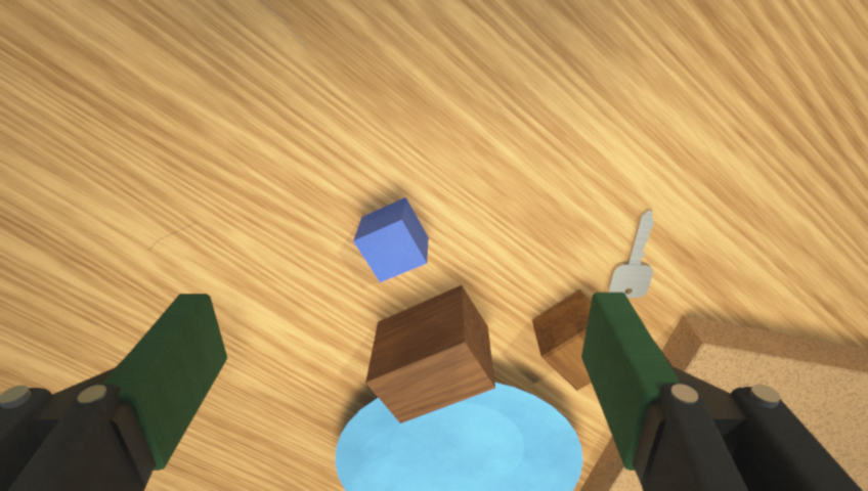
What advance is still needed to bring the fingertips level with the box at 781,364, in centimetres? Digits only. 9.2
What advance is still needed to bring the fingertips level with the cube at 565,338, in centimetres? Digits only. 8.9
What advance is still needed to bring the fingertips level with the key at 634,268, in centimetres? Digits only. 11.4
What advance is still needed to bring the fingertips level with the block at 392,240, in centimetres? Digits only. 9.3
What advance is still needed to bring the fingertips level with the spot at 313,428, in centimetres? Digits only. 12.3
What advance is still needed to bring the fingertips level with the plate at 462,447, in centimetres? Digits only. 11.7
